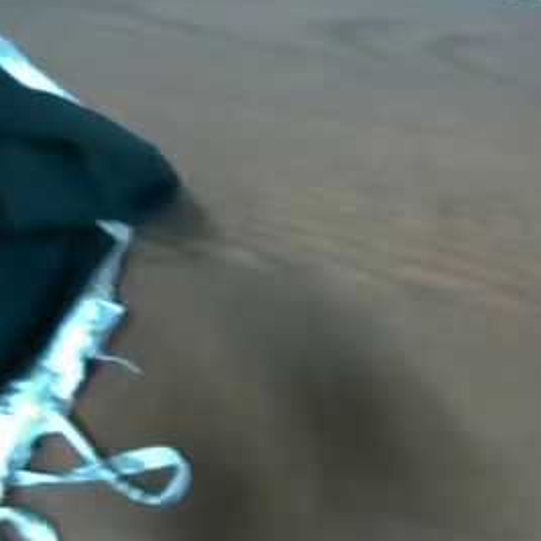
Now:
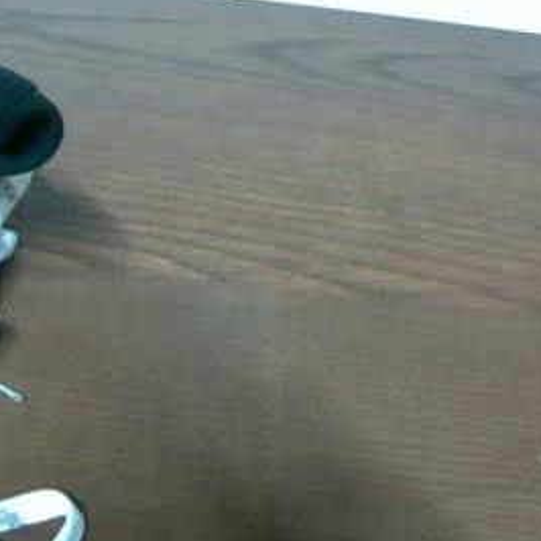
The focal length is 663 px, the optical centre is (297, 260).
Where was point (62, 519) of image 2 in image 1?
[174, 467]
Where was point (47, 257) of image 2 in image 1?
[155, 247]
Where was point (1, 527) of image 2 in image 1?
[129, 471]
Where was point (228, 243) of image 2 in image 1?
[301, 238]
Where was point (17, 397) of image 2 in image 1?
[137, 371]
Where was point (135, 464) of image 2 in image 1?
[224, 429]
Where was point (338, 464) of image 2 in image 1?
[379, 439]
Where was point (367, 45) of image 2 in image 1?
[438, 26]
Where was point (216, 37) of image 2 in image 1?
[296, 16]
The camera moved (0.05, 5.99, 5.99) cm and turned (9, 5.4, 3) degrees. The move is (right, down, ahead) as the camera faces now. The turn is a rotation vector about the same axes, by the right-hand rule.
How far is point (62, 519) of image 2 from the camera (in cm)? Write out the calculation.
Same point in image 1: (174, 467)
Lens distortion: small
With the camera's turn undone = (174, 467) rotated by (-9, -5.4, -3) degrees = (112, 603)
Parallax in y = 603 - 519 = 84 px
Pixels from centre = 603 - 260 = 343 px
Depth = (focal length * move down - pixels from centre * move ahead) / parallax = (663 * 5.99 - 343 * 5.99) / 84 = (3971.37 - 2054.57) / 84 = 1916.8 / 84 = 22.8 cm
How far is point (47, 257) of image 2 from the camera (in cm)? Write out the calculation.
Same point in image 1: (155, 247)
Lens distortion: small
With the camera's turn undone = (155, 247) rotated by (-9, -5.4, -3) degrees = (88, 362)
Parallax in y = 362 - 257 = 105 px
Pixels from centre = 362 - 260 = 102 px
Depth = (focal length * move down - pixels from centre * move ahead) / parallax = (663 * 5.99 - 102 * 5.99) / 105 = (3971.37 - 610.98) / 105 = 3360.39 / 105 = 32.0 cm
